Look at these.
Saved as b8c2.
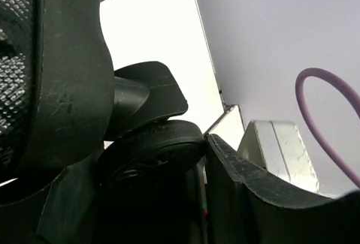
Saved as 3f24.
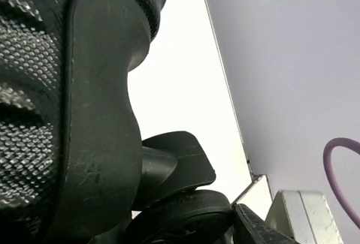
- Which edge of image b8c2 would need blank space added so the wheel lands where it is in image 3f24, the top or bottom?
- top
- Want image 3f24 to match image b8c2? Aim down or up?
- down
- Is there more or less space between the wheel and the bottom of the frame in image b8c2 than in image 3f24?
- more
